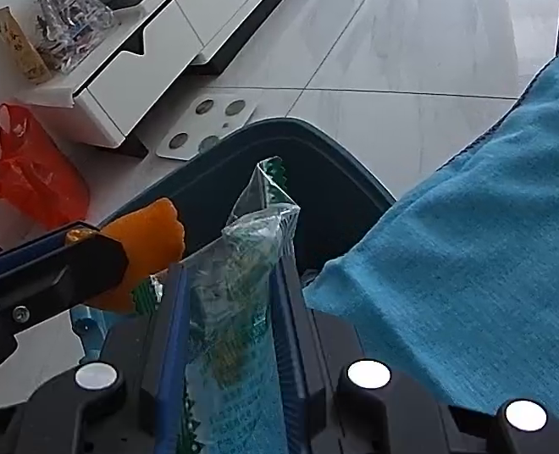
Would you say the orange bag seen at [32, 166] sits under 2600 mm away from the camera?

Yes.

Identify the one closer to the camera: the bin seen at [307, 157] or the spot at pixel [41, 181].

The bin seen at [307, 157].

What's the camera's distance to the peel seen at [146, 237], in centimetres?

16.8 cm.

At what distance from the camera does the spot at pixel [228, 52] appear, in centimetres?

181.7 cm.

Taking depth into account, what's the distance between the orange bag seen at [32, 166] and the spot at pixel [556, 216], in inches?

61.0 in.

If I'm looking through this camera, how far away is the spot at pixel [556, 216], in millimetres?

164 mm.

